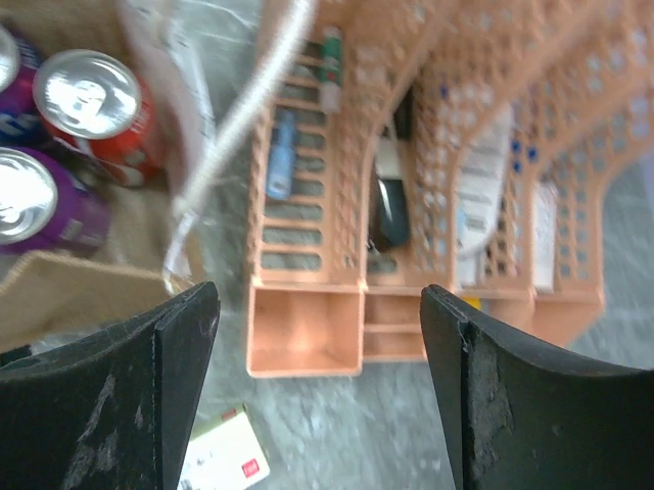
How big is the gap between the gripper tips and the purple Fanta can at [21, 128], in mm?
240

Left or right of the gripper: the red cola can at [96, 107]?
left

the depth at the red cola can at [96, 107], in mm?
238

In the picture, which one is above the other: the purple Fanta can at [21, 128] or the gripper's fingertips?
the purple Fanta can at [21, 128]

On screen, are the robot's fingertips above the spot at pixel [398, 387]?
yes

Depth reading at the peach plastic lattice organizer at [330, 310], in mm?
373

